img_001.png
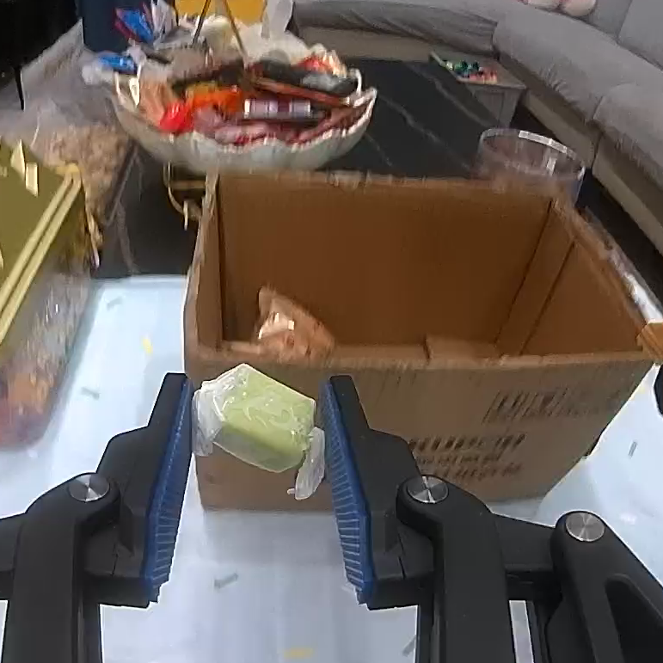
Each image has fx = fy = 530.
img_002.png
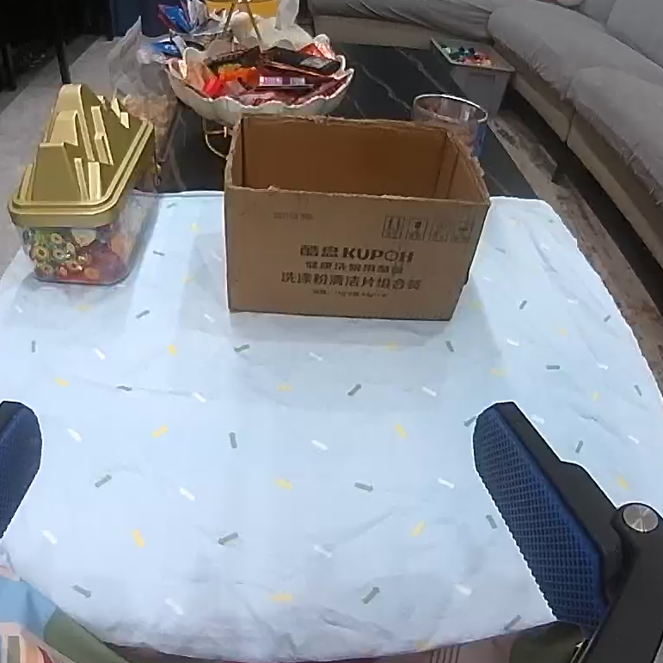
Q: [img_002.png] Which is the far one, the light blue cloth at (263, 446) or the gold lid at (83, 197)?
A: The gold lid.
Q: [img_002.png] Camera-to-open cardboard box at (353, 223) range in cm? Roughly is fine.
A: The camera is 45 centimeters from the open cardboard box at (353, 223).
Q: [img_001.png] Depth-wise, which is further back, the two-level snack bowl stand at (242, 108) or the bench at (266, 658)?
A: The two-level snack bowl stand is the farther one.
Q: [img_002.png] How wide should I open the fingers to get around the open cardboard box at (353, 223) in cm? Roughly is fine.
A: Just about 23 centimeters.
